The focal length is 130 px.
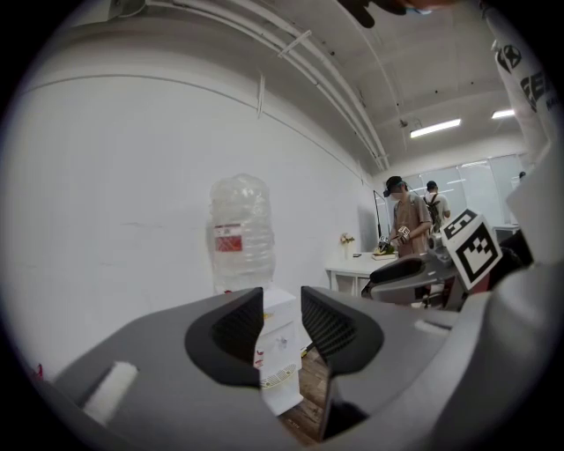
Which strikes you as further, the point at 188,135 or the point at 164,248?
the point at 188,135

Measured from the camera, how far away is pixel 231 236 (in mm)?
449

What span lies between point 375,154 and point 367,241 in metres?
2.003

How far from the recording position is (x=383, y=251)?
1.196 m

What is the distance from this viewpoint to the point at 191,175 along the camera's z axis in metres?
0.566

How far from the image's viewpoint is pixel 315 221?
119.3 centimetres

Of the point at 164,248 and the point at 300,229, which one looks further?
the point at 300,229

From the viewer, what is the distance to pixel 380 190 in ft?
11.070

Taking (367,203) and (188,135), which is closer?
(188,135)

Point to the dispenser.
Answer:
[280, 358]

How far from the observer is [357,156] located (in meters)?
2.729

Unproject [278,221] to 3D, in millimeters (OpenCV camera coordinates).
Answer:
(-37, -14, 910)

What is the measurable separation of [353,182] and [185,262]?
254.2 centimetres

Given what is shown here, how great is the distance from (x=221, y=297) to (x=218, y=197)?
445 millimetres

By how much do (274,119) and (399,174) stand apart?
12.723 ft

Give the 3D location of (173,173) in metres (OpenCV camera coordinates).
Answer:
(-0.534, -0.239, 0.505)

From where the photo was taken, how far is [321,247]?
1211mm

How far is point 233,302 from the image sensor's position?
0.080 m
